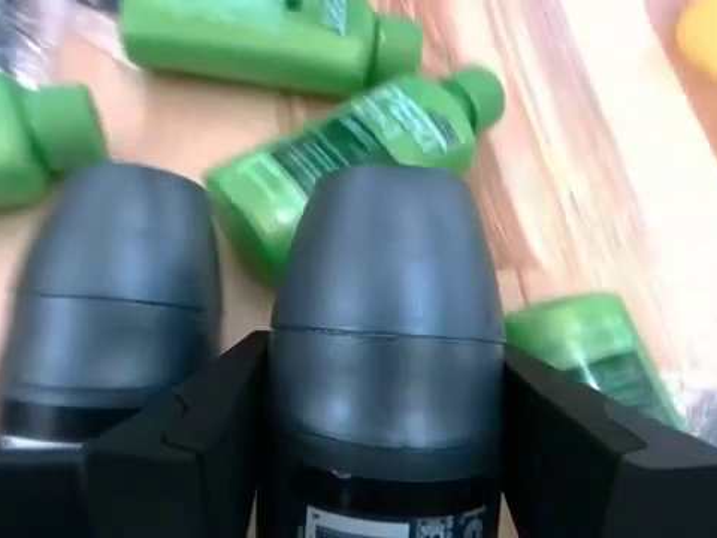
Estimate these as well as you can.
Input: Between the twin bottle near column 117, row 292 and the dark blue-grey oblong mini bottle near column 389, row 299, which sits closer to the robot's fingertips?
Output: The dark blue-grey oblong mini bottle
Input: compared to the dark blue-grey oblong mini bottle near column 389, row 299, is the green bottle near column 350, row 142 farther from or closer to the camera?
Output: Farther
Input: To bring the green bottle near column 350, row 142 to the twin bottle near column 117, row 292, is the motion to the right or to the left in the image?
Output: Left
